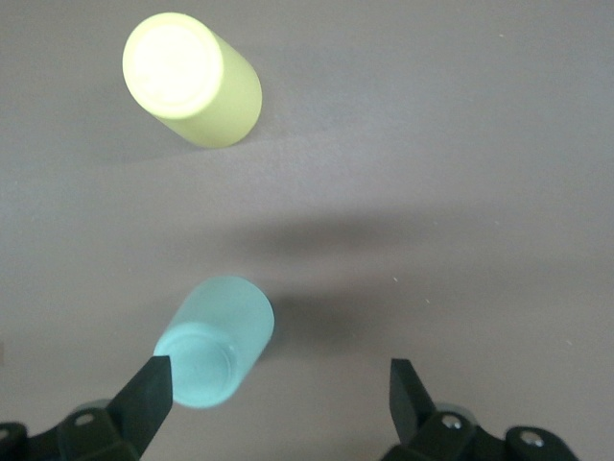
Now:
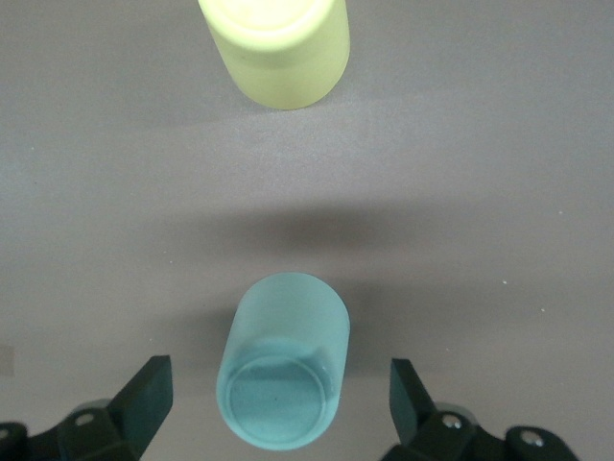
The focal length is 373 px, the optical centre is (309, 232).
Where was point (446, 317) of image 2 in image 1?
[350, 308]
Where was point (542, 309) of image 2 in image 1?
[426, 299]
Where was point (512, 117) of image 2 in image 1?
[392, 149]
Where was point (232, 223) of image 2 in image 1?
[177, 237]
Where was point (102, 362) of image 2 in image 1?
[77, 353]
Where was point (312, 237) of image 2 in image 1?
[240, 247]
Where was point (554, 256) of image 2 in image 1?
[432, 257]
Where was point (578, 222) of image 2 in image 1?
[449, 229]
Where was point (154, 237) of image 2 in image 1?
[116, 251]
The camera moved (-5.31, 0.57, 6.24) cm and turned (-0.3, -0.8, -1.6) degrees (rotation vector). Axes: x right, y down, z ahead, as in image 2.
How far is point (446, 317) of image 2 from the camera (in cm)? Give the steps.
Same point in image 1: (350, 308)
Lens distortion: small
Without the rotation = (350, 308) rotated by (0.3, 0.8, 1.6) degrees = (353, 307)
Parallax in x = 353 - 446 = -93 px
Pixels from centre = 353 - 309 = 44 px
Depth = (focal length * move right - pixels from centre * move ahead) / parallax = (373 * (-5.31) - 44 * 6.24) / (-93) = (-1980.63 - 274.56) / (-93) = -2255.19 / (-93) = 24.2 cm
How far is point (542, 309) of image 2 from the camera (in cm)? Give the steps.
Same point in image 1: (426, 299)
Lens distortion: small
Without the rotation = (426, 299) rotated by (0.3, 0.8, 1.6) degrees = (430, 301)
Parallax in x = 430 - 542 = -112 px
Pixels from centre = 430 - 309 = 121 px
Depth = (focal length * move right - pixels from centre * move ahead) / parallax = (373 * (-5.31) - 121 * 6.24) / (-112) = (-1980.63 - 755.04) / (-112) = -2735.67 / (-112) = 24.4 cm
